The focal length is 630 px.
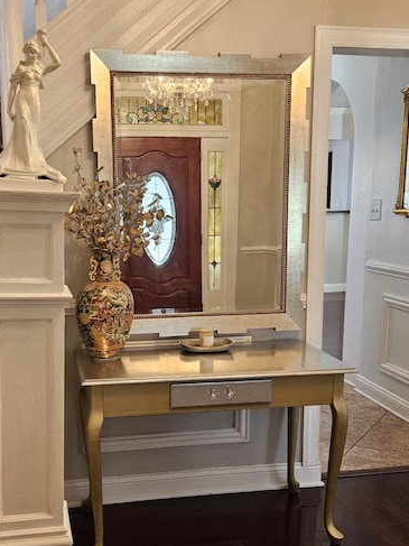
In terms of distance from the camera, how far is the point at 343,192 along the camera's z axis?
24.0ft

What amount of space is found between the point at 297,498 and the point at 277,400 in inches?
29.7

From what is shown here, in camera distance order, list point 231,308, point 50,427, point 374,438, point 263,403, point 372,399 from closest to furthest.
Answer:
point 50,427
point 263,403
point 231,308
point 374,438
point 372,399

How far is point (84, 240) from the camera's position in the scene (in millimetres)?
2444

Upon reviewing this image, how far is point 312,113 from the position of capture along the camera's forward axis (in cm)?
279

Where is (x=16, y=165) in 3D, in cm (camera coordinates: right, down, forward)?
(-34, -19, 112)

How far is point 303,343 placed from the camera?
279 centimetres

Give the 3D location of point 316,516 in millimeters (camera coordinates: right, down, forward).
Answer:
(482, 1049, 2676)

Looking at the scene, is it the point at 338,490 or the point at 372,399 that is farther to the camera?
the point at 372,399

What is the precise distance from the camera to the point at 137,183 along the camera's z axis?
253cm

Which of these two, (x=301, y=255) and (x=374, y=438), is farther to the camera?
(x=374, y=438)

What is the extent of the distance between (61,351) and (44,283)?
132mm

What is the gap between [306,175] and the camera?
2.80 m

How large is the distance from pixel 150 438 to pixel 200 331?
550 mm

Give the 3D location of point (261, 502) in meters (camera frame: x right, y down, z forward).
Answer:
(0.26, 1.03, 2.78)

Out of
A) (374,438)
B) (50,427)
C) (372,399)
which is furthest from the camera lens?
(372,399)

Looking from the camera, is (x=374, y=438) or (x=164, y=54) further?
(x=374, y=438)

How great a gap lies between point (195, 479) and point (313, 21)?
206 cm

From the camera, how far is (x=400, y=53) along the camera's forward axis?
294cm

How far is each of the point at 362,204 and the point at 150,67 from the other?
7.36ft

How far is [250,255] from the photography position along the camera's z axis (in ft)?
9.13

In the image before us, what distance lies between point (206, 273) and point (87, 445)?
0.92 meters

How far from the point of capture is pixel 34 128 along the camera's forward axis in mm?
1182
